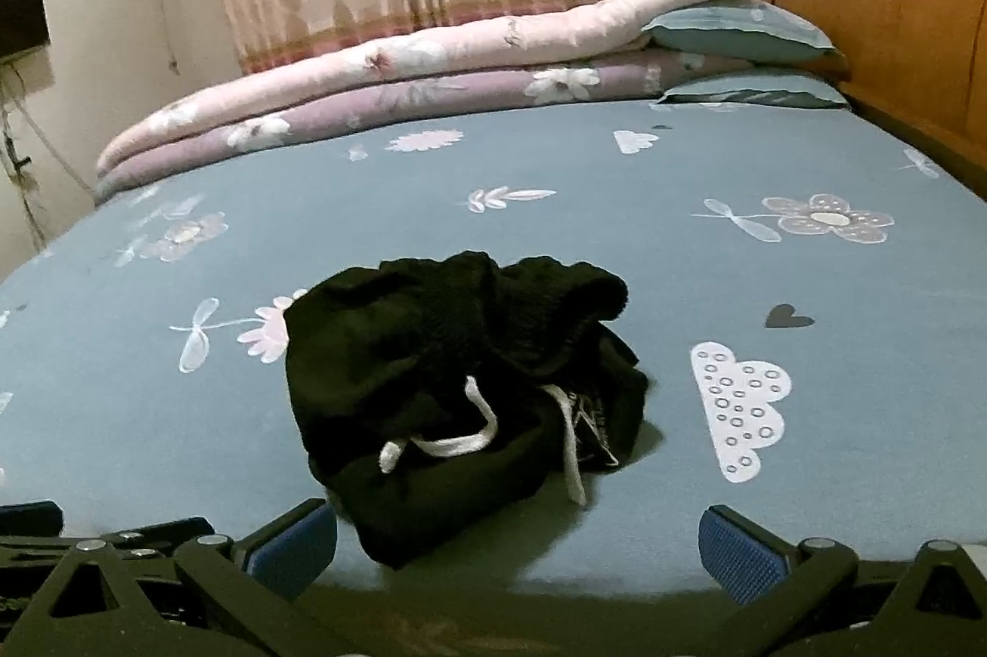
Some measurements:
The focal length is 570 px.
Tell me how far into the scene the white drawstring at (474,442) sits, measured from the camera. I need it in cm.
Answer:
Roughly 28.1 centimeters
how wide would u say the black garment at (386,347) is
I need it in cm.
Answer:
Roughly 21.2 centimeters
Quick one: depth of the blue patterned bedsheet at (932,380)? I need it in cm.
Answer:
Roughly 33.6 centimeters
what depth is the blue pillow at (764,33) at
I need it in cm.
Answer:
Roughly 90.2 centimeters
